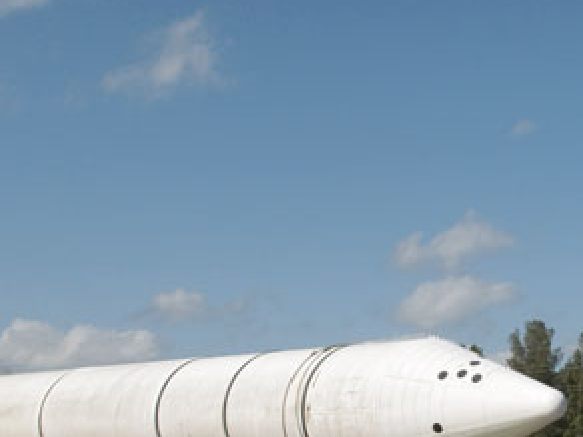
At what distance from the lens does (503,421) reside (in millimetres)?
29068

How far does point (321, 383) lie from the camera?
105 ft

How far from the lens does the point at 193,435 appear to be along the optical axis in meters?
35.3

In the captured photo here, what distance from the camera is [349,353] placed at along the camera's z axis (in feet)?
107

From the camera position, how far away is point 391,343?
32400 millimetres

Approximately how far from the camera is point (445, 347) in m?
31.5

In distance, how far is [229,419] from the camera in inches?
1344

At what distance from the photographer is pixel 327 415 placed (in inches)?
1244
